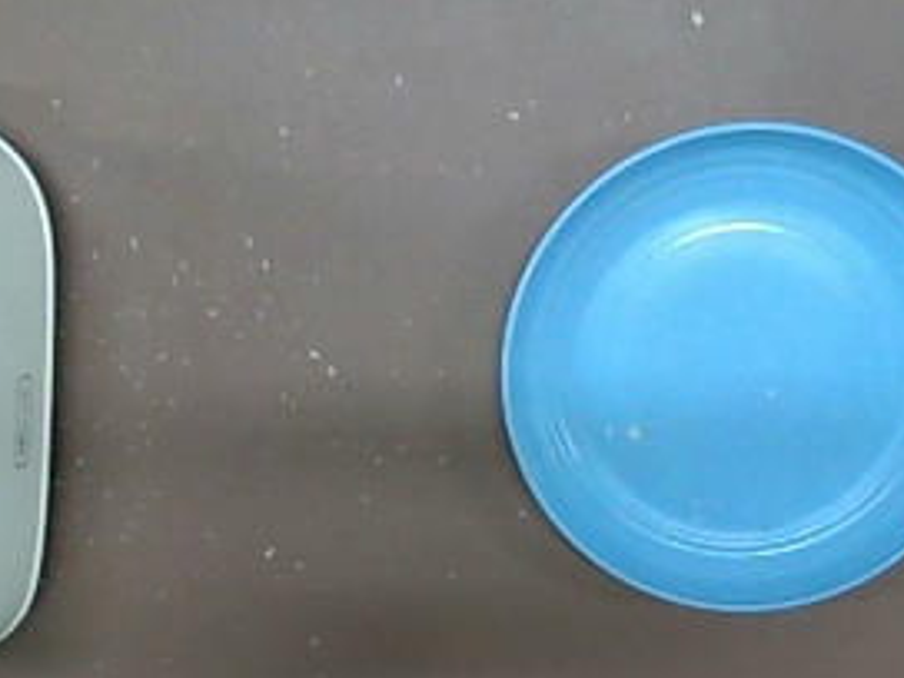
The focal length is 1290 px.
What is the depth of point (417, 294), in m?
0.541
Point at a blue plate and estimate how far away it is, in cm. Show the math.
Location: (749, 347)
Edges: (751, 124), (751, 609)
Apparent size = 609 − 124 = 485 px
True size ≈ 19.8 cm
Depth = focal length × true size / apparent size = 1290 × 19.8 / 485 = 52.7 cm
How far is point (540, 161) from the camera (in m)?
0.526
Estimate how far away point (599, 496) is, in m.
0.544
